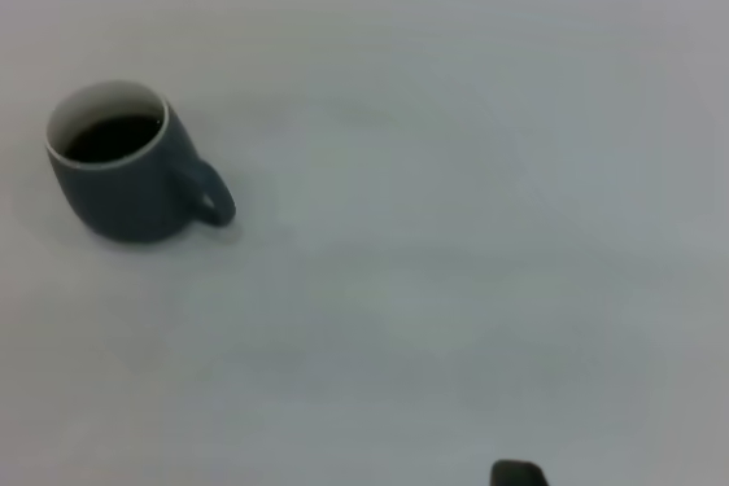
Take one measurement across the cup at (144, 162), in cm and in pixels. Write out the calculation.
Physical span ≈ 9.3 cm
Edges: (74, 211), (187, 133)
Apparent span = √((187 − 74)² + (211 − 133)²) = 137 px
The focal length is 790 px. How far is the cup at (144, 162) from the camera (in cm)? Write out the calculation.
Distance from the camera = focal length × physical span ÷ apparent span = 790 × 9.3 ÷ 137 = 53.6 cm
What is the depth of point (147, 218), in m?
0.54
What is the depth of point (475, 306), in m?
0.54
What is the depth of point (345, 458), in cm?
48.7
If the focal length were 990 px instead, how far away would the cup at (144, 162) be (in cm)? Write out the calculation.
Distance from the camera = focal length × physical span ÷ apparent span = 990 × 9.3 ÷ 137 = 67.2 cm
